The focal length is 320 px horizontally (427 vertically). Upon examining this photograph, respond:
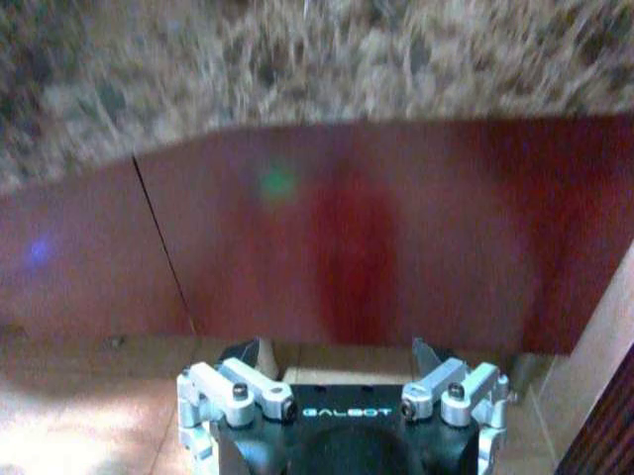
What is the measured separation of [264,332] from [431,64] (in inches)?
20.65

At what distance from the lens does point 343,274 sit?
0.609m

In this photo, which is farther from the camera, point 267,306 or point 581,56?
point 267,306

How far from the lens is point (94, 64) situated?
341mm

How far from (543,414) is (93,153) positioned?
3.082 ft

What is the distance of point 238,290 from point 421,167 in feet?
1.293

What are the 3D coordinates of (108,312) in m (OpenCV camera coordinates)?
(-0.482, 0.116, 0.732)

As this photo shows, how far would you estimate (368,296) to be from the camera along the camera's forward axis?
0.629 meters

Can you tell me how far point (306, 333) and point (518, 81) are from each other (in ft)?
1.668

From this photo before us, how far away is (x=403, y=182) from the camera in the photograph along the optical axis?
1.666ft

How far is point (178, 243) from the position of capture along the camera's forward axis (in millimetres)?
613

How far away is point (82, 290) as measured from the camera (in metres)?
0.707

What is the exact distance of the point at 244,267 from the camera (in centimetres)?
62.7

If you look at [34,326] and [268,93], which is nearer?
[268,93]

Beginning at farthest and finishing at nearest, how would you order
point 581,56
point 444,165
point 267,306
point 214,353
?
point 214,353 > point 267,306 > point 444,165 > point 581,56

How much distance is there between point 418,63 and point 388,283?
325 millimetres

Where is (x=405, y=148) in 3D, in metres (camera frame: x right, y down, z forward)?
(0.129, -0.107, 0.482)

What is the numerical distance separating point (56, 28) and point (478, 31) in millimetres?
423

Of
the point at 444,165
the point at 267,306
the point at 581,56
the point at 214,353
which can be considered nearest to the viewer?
the point at 581,56

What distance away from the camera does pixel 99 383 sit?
93.2cm

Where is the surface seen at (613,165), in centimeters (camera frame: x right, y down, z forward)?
(42.2, -8.5, 46.0)

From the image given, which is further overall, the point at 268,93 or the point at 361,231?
the point at 361,231

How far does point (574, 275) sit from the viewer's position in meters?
0.559
